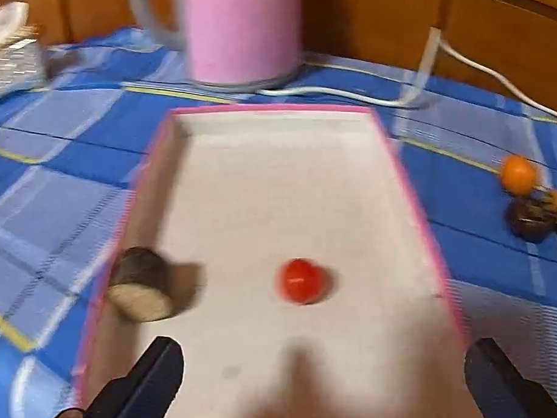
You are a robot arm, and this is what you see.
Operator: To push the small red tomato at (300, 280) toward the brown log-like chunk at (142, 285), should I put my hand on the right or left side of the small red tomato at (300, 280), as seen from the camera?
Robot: Right.
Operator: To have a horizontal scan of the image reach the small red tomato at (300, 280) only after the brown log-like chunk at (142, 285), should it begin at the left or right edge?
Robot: Left.
